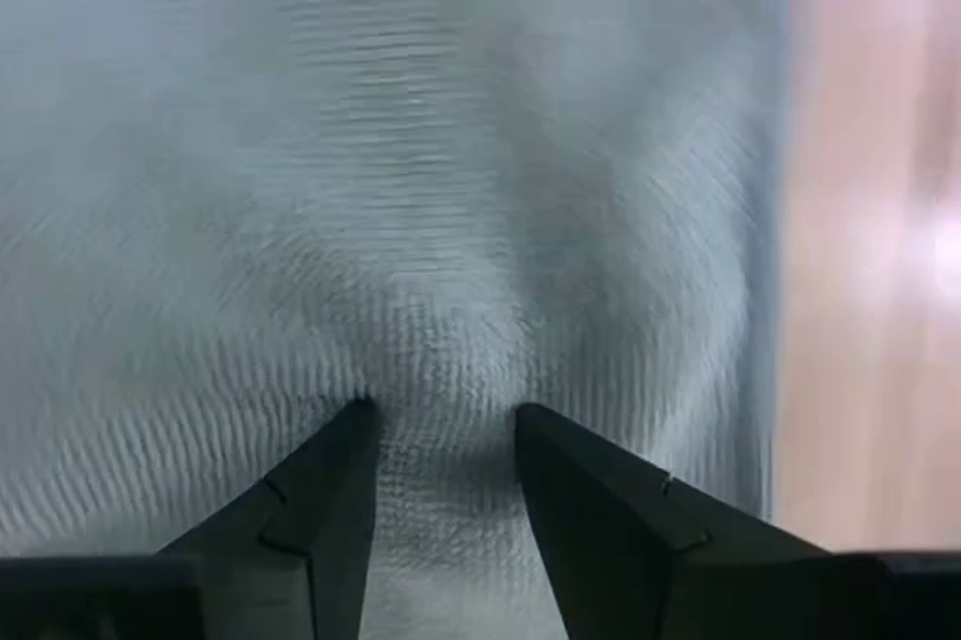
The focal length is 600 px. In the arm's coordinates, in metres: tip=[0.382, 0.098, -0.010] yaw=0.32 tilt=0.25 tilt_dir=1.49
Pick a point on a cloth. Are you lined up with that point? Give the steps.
Cloth: at (248, 211)
Going straight down, the gripper lands at: (465, 432)
Gap right in the image ~ -0.036 m
Gap up in the image ~ 0.039 m
Image right, in the arm's axes = (cos(yaw), sin(yaw)) = (cos(0.32), sin(0.32)) = (0.949, 0.315)
Image up, in the arm's axes = (-sin(yaw), cos(yaw)) = (-0.315, 0.949)
Move = gap right * image right + gap up * image up = -0.036 * (0.949, 0.315) + 0.039 * (-0.315, 0.949) = (-0.046, 0.026) m
Goal = tip + move = (0.382, 0.098) + (-0.046, 0.026) = (0.336, 0.124) m
Distance to move = sqrt((-0.046)**2 + 0.026**2) = 0.053 m
Lined up (within 0.02 m)? 0.053 >= 0.02, so no
